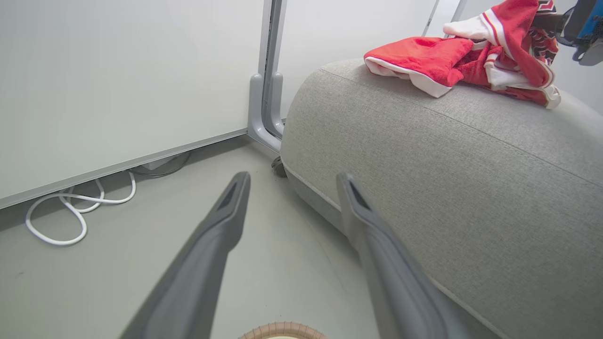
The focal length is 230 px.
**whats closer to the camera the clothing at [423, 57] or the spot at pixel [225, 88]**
The clothing at [423, 57] is the nearer one.

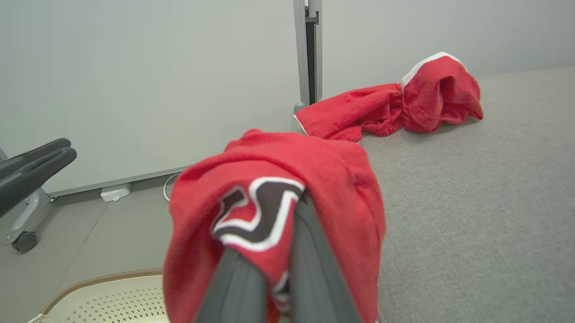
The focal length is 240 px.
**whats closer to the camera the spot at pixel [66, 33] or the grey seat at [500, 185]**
The grey seat at [500, 185] is the nearer one.

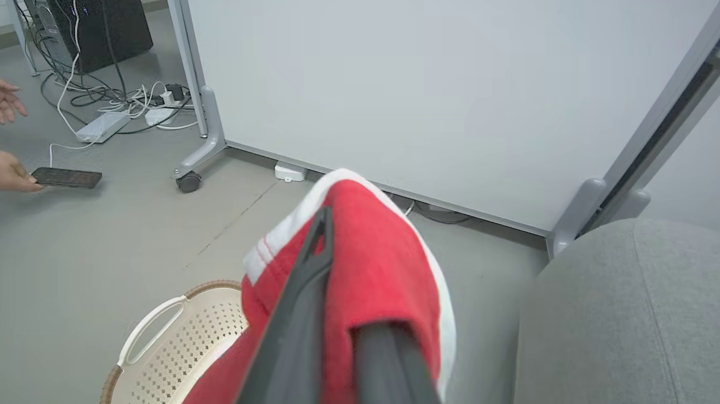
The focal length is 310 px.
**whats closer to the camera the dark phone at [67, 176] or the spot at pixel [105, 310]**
The spot at pixel [105, 310] is the nearer one.

